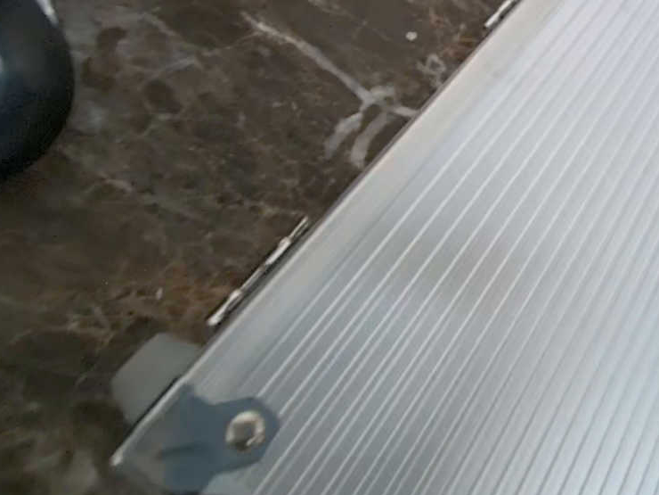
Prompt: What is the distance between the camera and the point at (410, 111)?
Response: Roughly 21.3 centimeters

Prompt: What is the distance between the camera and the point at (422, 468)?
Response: Roughly 15.9 centimeters

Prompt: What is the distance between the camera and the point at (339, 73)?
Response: Roughly 21.0 centimeters

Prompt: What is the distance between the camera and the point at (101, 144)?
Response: Roughly 18.9 centimeters

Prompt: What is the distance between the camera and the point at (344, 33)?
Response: Roughly 21.4 centimeters

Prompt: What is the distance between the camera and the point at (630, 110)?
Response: Roughly 19.3 centimeters

